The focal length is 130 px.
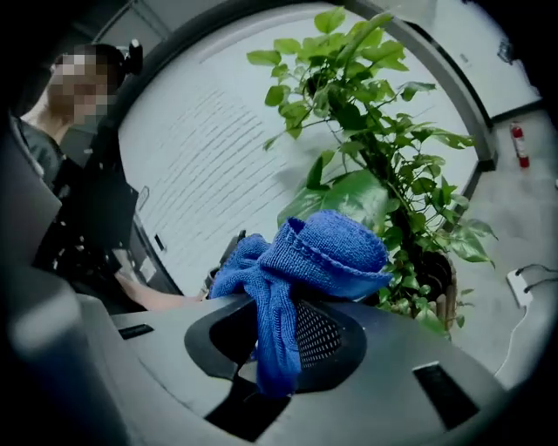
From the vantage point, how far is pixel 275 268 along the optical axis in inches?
3.27

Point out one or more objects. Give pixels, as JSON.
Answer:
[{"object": "blue cloth", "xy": [323, 253]}]

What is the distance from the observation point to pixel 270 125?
76.5 cm

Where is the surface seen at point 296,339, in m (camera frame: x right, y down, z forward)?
(0.013, 0.088, 0.080)

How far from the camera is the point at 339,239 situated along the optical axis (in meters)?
0.079

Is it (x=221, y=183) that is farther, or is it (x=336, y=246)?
(x=221, y=183)

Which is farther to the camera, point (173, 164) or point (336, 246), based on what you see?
point (173, 164)

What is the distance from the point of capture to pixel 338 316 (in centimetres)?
5.7

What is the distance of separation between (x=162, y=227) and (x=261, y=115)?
1.227 metres

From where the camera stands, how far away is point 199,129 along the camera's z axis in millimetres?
808

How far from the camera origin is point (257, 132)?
782mm

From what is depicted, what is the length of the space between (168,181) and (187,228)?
1.454 ft

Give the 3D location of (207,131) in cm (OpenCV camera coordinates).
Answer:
(-54.4, -69.3, 80.6)

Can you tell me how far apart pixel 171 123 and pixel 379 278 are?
1.579 metres

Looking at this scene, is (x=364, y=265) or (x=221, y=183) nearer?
(x=364, y=265)

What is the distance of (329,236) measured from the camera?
0.082 meters

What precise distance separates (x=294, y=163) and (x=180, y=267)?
126.7 cm

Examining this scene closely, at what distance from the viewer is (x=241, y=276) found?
9.0cm
